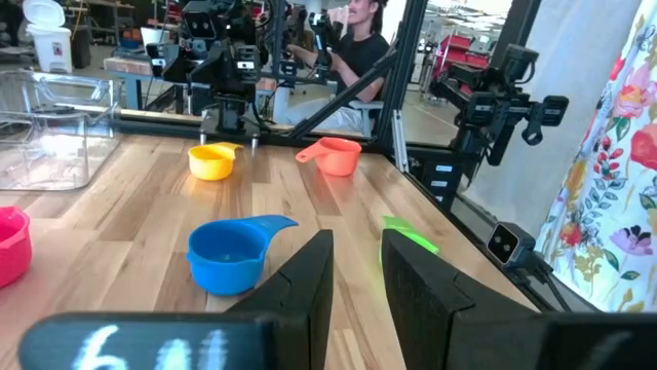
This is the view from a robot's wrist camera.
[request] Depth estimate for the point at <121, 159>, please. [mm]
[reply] About 555 millimeters.
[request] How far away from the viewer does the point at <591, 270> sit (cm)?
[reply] About 123.7 centimeters.
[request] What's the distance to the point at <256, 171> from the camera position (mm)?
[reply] About 608 millimeters.
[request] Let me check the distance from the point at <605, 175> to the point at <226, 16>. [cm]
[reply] About 134.7 centimeters.
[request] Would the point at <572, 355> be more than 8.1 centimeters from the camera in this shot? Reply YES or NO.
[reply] NO.
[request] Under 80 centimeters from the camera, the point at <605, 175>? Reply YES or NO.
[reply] NO.
